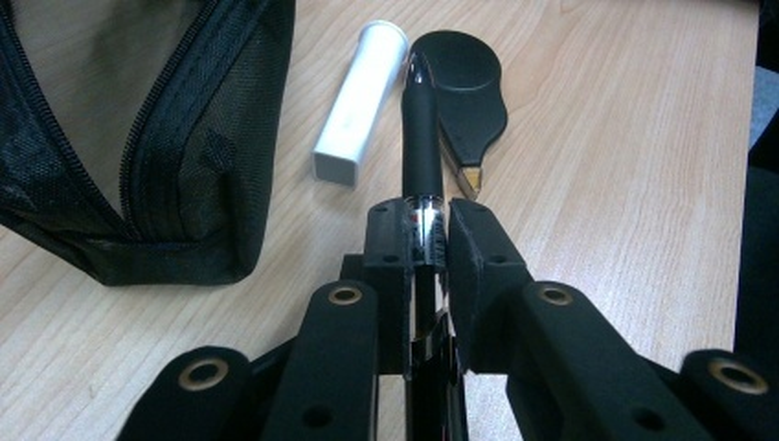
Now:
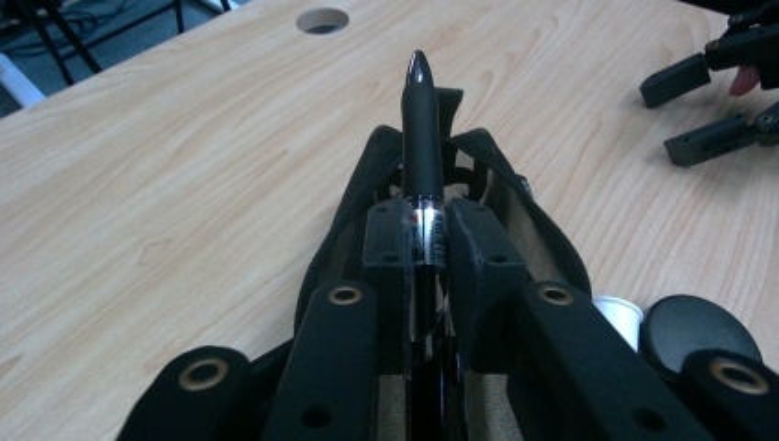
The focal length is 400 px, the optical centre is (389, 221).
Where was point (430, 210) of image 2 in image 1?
moved
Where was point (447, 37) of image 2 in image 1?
out of view
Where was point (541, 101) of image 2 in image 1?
out of view
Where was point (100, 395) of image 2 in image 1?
out of view
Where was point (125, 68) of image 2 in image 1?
out of view
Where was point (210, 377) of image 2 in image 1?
on the gripper
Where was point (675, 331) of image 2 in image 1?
[434, 52]
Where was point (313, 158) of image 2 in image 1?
out of view
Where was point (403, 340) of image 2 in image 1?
on the gripper
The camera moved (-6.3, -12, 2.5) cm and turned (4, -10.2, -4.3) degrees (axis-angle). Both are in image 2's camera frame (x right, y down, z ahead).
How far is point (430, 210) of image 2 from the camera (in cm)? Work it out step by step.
Same point in image 1: it moved, so can't triangulate
Estimated depth ≈ 10.9 cm
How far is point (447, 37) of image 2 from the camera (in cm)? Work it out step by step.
Same point in image 1: out of view, so can't triangulate
Estimated depth ≈ 35.4 cm
